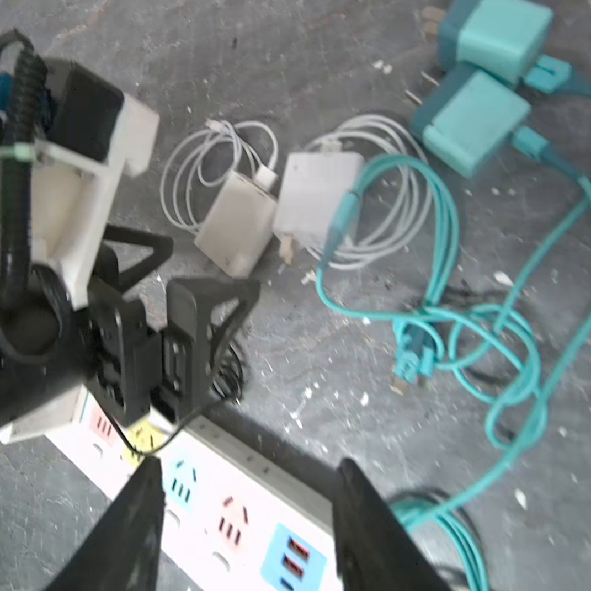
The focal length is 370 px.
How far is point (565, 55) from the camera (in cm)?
20.3
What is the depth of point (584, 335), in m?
0.179
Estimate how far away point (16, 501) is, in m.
0.381
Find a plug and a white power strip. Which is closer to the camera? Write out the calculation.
Plug: at (472, 113), depth ≈ 19.9 cm
White power strip: at (247, 536), depth ≈ 22.5 cm
Compare the depths: 19.9 < 22.5
Closer to the camera: plug
